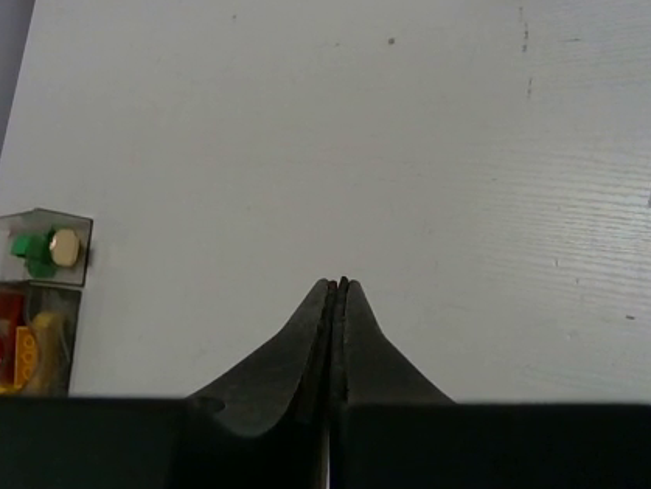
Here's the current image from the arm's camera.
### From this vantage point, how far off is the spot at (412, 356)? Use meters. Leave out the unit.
0.407

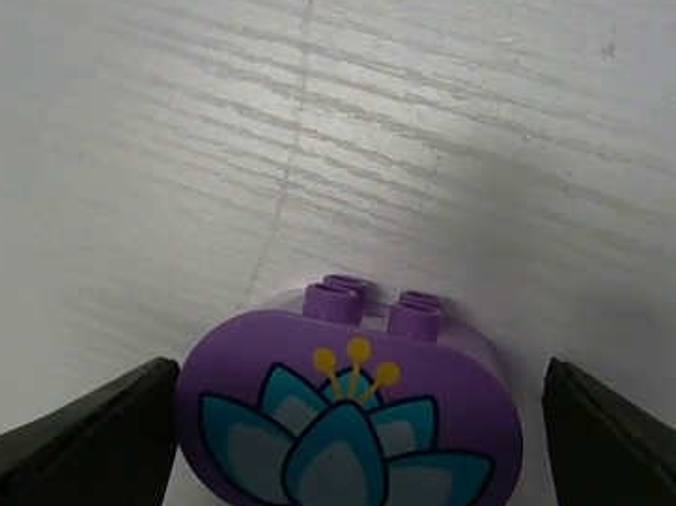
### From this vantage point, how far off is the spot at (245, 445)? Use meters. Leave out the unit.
0.132

